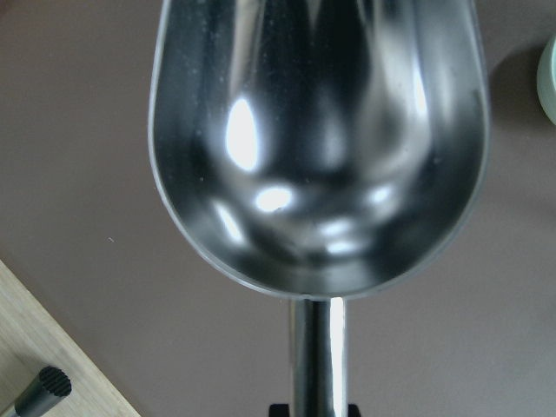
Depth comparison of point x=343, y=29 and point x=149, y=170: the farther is point x=149, y=170.
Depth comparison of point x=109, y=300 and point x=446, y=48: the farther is point x=109, y=300.
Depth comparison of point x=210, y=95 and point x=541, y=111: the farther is point x=541, y=111.
